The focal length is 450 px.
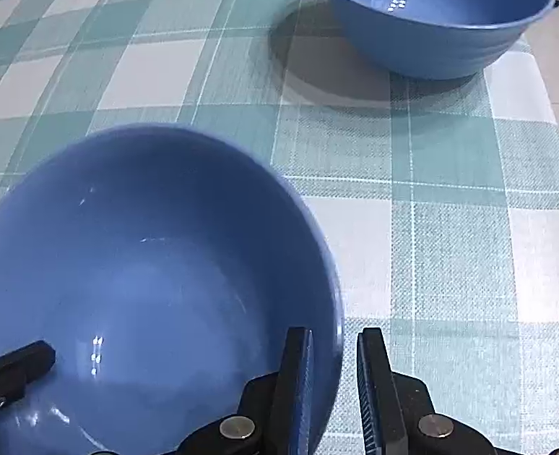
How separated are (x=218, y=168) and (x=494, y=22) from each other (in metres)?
0.252

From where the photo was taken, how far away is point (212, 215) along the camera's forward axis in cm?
19.8

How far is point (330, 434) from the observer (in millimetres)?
207

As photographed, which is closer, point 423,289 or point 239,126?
point 423,289

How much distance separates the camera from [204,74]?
0.329 meters

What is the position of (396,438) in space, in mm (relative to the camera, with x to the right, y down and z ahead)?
(21, 39, 74)

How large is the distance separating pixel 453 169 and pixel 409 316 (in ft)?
0.333

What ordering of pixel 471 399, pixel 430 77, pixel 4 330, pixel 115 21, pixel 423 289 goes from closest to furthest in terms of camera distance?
pixel 4 330, pixel 471 399, pixel 423 289, pixel 430 77, pixel 115 21

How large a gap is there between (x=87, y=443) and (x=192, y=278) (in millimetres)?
99

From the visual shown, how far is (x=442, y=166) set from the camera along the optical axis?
26.8 cm

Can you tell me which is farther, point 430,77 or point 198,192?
point 430,77

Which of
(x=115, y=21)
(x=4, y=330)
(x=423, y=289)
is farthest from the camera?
(x=115, y=21)

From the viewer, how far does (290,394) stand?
3.63 inches

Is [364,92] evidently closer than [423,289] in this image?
No

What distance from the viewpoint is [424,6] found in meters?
0.315

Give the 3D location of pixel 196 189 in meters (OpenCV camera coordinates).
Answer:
(-0.037, -0.017, 0.194)

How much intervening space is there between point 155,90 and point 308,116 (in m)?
0.125

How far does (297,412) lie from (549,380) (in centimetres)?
18.8

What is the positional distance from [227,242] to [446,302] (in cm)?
12.3

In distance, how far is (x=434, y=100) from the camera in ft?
0.960

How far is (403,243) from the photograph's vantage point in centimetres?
24.8

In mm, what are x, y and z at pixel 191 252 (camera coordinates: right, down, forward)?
(-43, 12, 213)

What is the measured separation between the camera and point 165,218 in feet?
0.681
